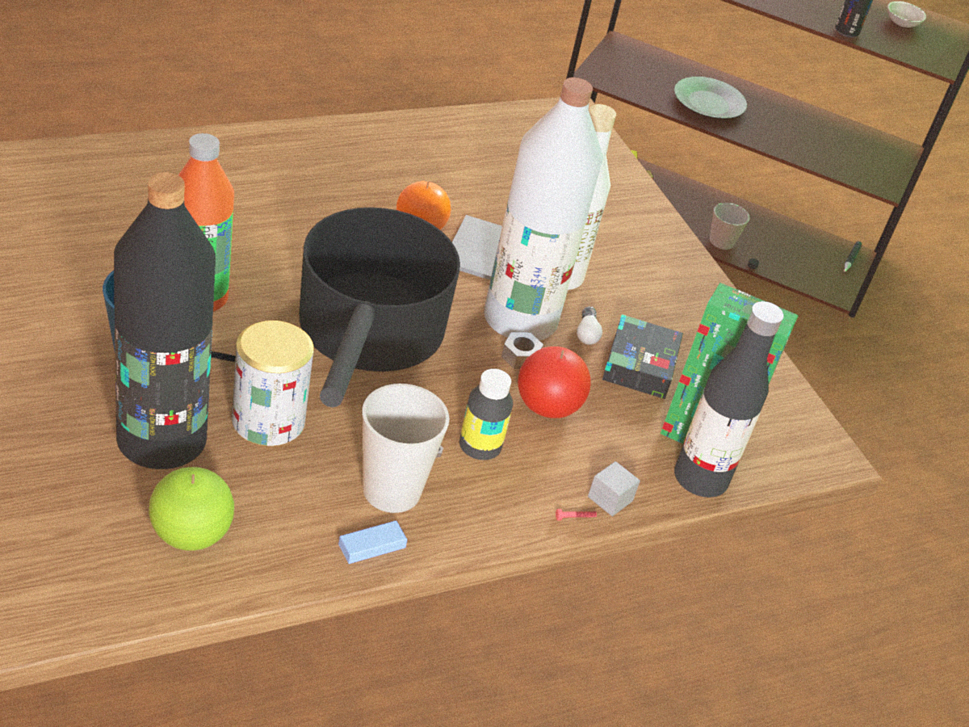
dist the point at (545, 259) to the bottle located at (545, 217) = 0.06 meters
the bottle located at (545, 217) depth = 1.47 meters
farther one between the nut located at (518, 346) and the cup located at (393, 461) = the nut
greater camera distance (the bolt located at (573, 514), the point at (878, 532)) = the point at (878, 532)
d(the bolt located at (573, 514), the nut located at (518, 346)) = 0.25 meters
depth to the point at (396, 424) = 1.37 meters
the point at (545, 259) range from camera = 1.50 meters
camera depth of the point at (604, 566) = 2.57 meters
